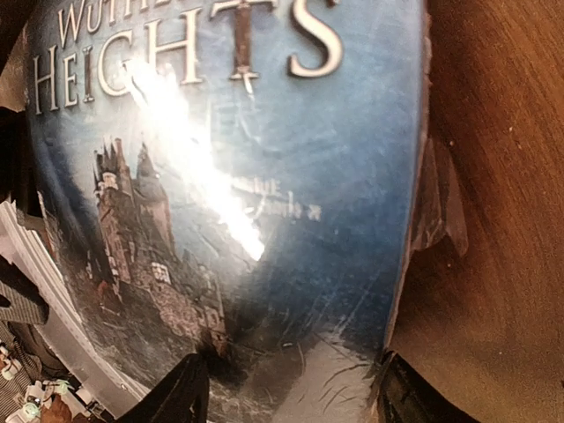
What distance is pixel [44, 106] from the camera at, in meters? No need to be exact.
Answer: Maybe 0.09 meters.
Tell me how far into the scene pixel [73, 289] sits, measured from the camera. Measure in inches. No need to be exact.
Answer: 5 inches, roughly.
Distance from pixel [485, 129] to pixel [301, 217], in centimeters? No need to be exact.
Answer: That's roughly 5 centimeters.
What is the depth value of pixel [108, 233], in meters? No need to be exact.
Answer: Around 0.09 meters.
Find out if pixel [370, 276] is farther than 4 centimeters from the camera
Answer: yes
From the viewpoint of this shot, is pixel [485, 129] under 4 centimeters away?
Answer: no
